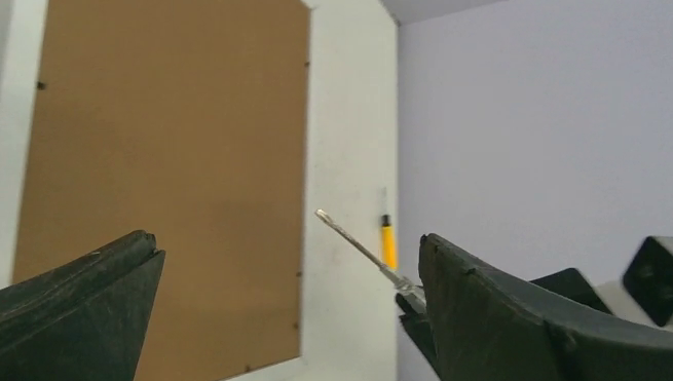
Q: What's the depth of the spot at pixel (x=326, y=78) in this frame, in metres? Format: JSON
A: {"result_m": 0.622}
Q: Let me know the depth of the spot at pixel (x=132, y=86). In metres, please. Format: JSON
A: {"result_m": 0.307}
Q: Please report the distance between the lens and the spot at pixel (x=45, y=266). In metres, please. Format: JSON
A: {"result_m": 0.244}
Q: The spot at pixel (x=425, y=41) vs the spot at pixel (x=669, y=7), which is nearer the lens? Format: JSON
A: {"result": "spot at pixel (x=669, y=7)"}
